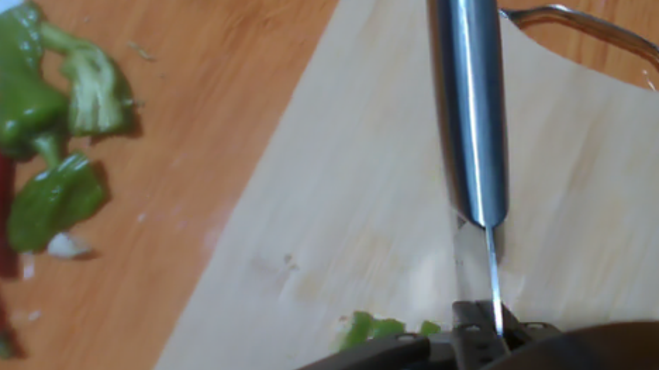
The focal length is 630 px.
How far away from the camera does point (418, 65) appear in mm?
299

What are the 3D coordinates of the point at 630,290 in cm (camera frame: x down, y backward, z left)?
(4.6, -27.3, -13.2)

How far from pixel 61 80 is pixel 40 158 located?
4.0cm

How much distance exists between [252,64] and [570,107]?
0.156 metres

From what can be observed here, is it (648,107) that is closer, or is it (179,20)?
(648,107)

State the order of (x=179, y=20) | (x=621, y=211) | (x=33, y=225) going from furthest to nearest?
(x=179, y=20), (x=33, y=225), (x=621, y=211)

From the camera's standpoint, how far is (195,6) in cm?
32.9

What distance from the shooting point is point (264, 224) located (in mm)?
292

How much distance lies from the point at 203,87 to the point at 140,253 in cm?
8.6

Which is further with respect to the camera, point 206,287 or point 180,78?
point 180,78

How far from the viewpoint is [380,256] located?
28.5 centimetres

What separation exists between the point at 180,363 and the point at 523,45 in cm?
21.3

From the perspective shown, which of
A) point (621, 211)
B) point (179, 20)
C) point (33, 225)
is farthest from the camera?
point (179, 20)

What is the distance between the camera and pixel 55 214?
1.003 ft

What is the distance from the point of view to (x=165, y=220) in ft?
1.024

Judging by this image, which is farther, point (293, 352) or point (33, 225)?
point (33, 225)

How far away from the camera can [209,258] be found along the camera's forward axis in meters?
0.306

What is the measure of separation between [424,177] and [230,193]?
0.094 m

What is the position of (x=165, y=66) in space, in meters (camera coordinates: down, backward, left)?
(-0.059, -0.325, 0.082)

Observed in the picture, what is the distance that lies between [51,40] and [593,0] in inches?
10.69

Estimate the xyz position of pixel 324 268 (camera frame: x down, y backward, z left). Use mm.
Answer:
(37, -286, 2)

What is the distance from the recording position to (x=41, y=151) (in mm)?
311

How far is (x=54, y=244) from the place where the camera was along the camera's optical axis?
0.309 meters
